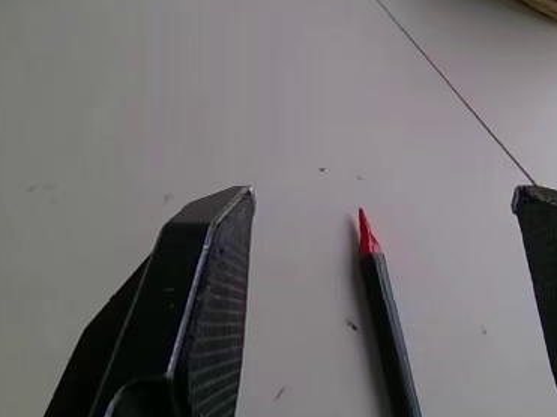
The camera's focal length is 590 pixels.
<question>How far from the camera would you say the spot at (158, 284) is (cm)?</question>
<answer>7.1 centimetres.</answer>
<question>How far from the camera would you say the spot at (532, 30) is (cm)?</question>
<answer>46.0 centimetres.</answer>
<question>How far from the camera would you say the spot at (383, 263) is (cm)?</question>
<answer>27.2 centimetres.</answer>
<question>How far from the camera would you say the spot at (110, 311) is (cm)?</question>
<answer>7.0 centimetres.</answer>
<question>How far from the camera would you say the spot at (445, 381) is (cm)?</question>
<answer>25.7 centimetres.</answer>
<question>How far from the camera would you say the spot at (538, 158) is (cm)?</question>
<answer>37.2 centimetres.</answer>
